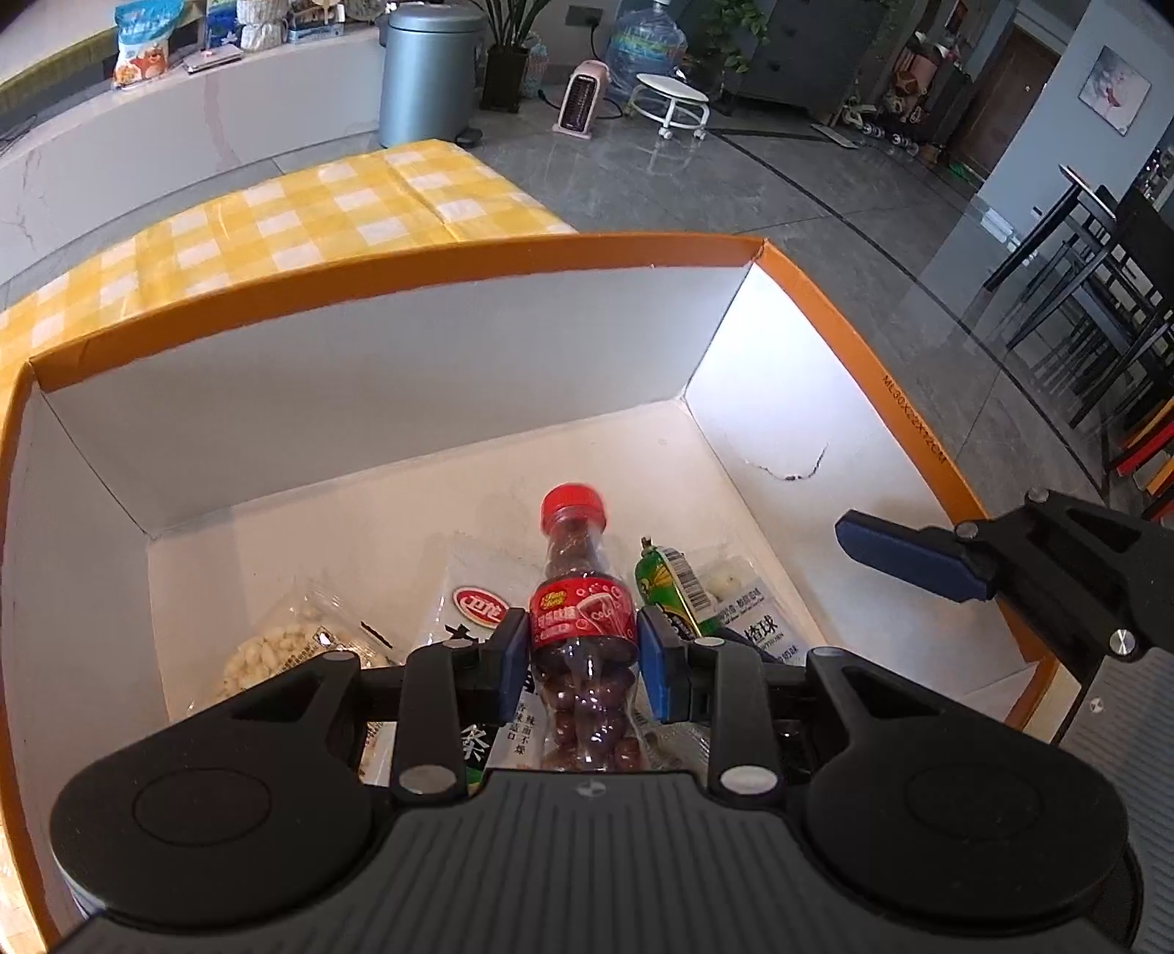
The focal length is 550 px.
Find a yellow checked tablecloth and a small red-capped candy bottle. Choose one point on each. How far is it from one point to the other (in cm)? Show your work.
Yellow checked tablecloth: at (330, 213), depth ≈ 32.8 cm
Small red-capped candy bottle: at (582, 624), depth ≈ 13.1 cm
Difference in the image plane ≈ 29.9 cm
Depth difference = 32.8 - 13.1 = 19.7 cm
Straight-line distance = √(difference in the image plane² + depth difference²) = √(29.9² + 19.7²) = 35.8 cm
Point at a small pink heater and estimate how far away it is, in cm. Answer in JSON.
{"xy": [582, 100], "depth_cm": 131.1}
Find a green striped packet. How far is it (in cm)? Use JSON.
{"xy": [672, 587], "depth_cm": 19.7}
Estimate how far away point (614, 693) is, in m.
0.12
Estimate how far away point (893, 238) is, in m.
1.71
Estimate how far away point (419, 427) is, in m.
0.22
